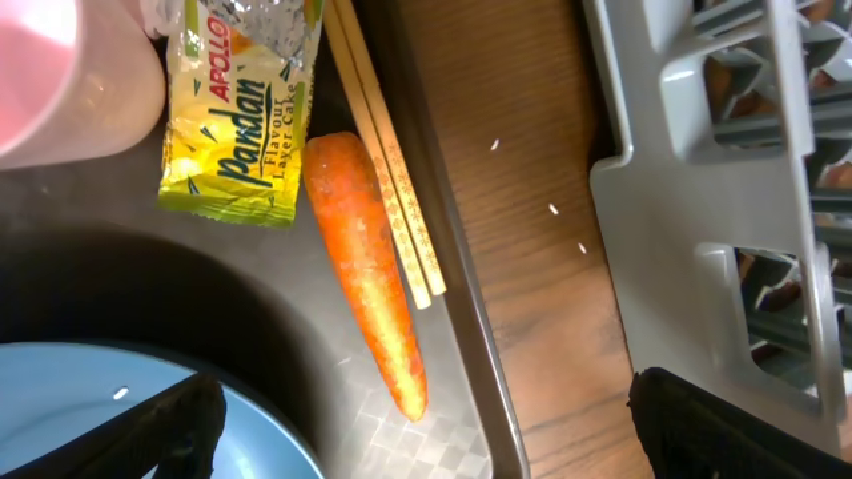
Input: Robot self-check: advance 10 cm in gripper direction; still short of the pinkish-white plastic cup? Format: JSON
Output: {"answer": false}
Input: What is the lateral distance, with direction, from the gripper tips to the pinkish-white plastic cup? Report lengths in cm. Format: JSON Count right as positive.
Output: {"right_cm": -8.4}
